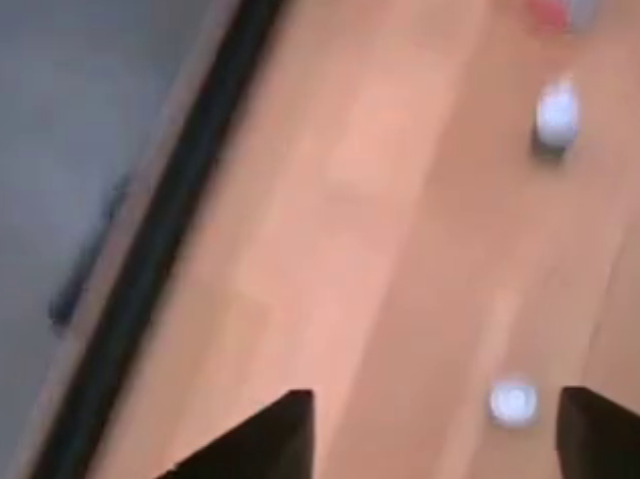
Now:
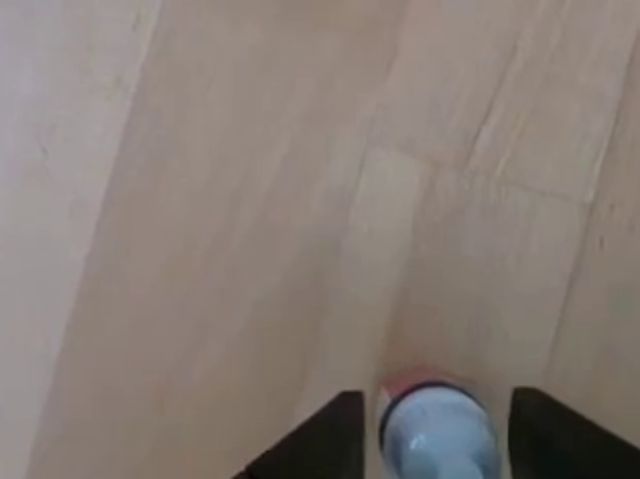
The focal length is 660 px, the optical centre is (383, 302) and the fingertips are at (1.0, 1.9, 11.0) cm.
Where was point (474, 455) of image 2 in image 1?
[532, 408]
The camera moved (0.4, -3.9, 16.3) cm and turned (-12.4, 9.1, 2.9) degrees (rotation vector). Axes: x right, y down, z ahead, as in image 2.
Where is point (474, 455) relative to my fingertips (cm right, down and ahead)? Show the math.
Same point in image 1: (532, 408)
Lens distortion: small
Corrected for the turn = (532, 408) rotated by (12.4, -9.1, -2.9) degrees = (425, 258)
Disparity in y = 258 - 455 = -197 px
Pixels from centre = 258 - 302 = -44 px
Depth = (focal length * move down - pixels from centre * move ahead) / disparity = (660 * (-3.9) - (-44) * 16.3) / (-197) = (-2574 - (-717.2)) / (-197) = -1856.8 / (-197) = 9.4 cm
Right of the camera = (x - centre x) * depth / focal length = (474 - 383) * 9.4 / 660 = 1.3 cm
Down from the camera = (y - centre y) * depth / focal length = (455 - 302) * 9.4 / 660 = 2.2 cm
From the fingertips = (right, down, depth) - fingertips = (1.3, 2.2, 9.4) - (1.0, 1.9, 11.0) = (0.3, 0.3, -1.6) cm
Between the fingers? yes
